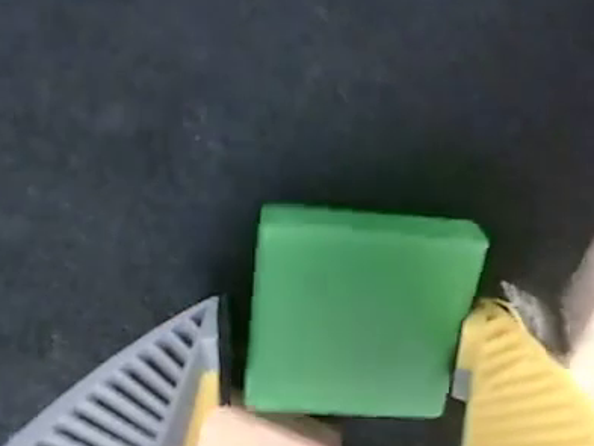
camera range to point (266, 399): 11.6cm.
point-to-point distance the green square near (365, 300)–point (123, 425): 4.1cm.
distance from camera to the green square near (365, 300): 10.8cm.
